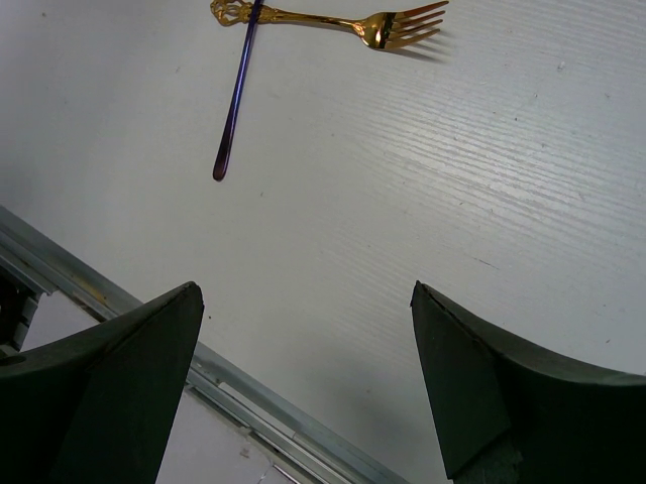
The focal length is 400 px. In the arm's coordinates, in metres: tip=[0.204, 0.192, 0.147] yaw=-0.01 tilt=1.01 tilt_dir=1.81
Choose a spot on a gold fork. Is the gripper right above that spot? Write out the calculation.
Gold fork: pixel (387, 30)
Going straight down, the gripper lands at: (386, 285)
Offset right in the picture ≈ 0.005 m
Offset up in the picture ≈ 0.179 m
Picture right, in the arm's axes = (cos(yaw), sin(yaw)) = (cos(-0.01), sin(-0.01)) = (1.000, -0.010)
Picture up, in the arm's axes = (-sin(yaw), cos(yaw)) = (0.010, 1.000)
Move = offset right × picture right + offset up × picture up = 0.005 × (1.000, -0.010) + 0.179 × (0.010, 1.000) = (0.007, 0.179) m
Target = tip + move = (0.204, 0.192) + (0.007, 0.179) = (0.211, 0.371) m
Distance to move = √(0.007² + 0.179²) = 0.179 m
Lined up (within 0.02 m)? 0.179 ≥ 0.02, so no
